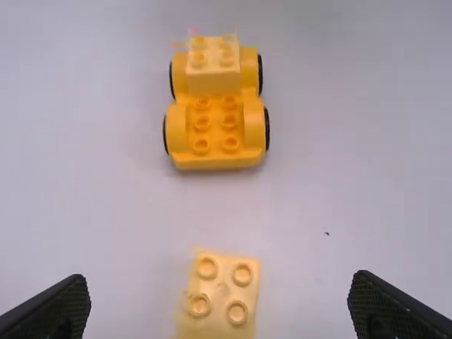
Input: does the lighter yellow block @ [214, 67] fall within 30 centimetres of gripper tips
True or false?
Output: True
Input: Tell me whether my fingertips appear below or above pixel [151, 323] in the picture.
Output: Above
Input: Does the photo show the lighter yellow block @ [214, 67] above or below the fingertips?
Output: Above
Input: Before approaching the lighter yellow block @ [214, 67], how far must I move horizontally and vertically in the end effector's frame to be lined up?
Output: 0.3 centimetres left, 5.8 centimetres up
